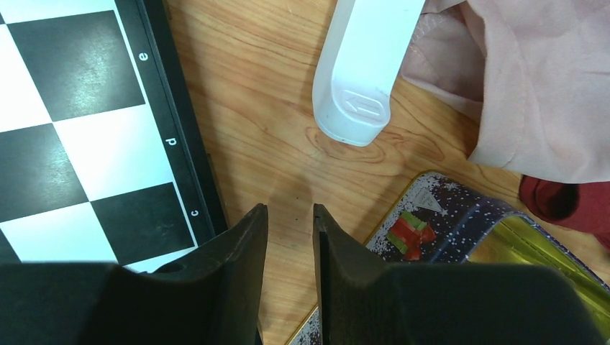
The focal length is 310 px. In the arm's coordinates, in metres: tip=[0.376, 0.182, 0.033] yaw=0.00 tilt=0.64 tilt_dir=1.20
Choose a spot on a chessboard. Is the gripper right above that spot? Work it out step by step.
Chessboard: pixel (108, 195)
Going straight down, the gripper lands at: (285, 203)
Error right in the image ≈ -0.074 m
Error up in the image ≈ 0.018 m
Image right, in the arm's axes = (cos(yaw), sin(yaw)) = (cos(0.00), sin(0.00)) = (1.000, 0.000)
Image up, in the arm's axes = (-sin(yaw), cos(yaw)) = (0.000, 1.000)
Move = error right × image right + error up × image up = -0.074 × (1.000, 0.000) + 0.018 × (0.000, 1.000) = (-0.074, 0.018) m
New position = tip + move = (0.376, 0.182) + (-0.074, 0.018) = (0.302, 0.200) m
Length of the move = √((-0.074)² + 0.018²) = 0.076 m
Lined up (within 0.02 m)? 0.076 ≥ 0.02, so no
